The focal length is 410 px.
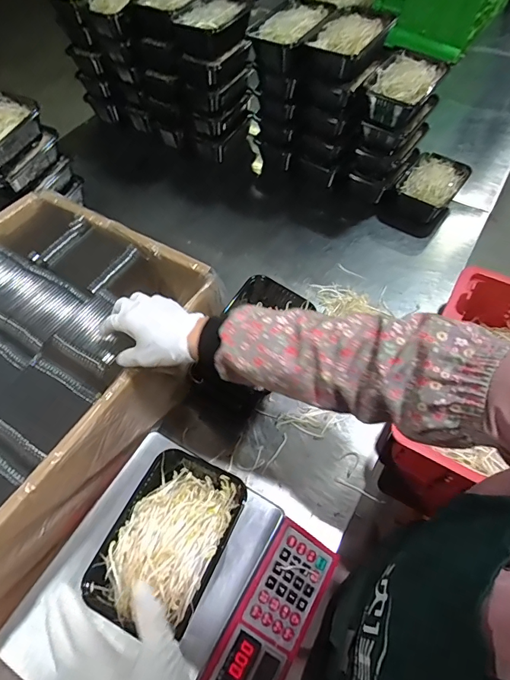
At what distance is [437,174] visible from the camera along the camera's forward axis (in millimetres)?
914

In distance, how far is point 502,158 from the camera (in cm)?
107.2

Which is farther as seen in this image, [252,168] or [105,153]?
[105,153]

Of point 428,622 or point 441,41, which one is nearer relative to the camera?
point 428,622

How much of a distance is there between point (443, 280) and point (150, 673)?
0.83 metres

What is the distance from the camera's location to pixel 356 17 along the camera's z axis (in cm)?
78.5

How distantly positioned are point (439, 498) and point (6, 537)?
0.63 m

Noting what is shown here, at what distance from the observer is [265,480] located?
2.135 ft

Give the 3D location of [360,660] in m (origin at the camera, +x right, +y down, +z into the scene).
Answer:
(0.090, 0.275, 0.355)

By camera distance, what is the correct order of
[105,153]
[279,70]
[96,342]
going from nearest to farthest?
[96,342]
[279,70]
[105,153]

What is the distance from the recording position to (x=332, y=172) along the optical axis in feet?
3.14

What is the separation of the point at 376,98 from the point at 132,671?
0.91 m

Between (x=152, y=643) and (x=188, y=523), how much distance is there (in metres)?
0.12

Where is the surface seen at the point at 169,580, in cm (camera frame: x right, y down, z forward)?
(-8.9, 24.9, 42.8)

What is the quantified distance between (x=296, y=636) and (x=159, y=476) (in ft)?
0.86

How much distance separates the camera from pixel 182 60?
0.91 metres

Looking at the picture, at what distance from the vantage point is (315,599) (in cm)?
53.5

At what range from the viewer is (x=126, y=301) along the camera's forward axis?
0.52m

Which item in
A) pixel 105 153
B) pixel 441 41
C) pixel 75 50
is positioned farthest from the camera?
pixel 441 41

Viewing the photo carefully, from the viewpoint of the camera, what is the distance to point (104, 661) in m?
0.33

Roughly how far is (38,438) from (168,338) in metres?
0.50

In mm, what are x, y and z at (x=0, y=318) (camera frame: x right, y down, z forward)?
(-378, -31, 616)
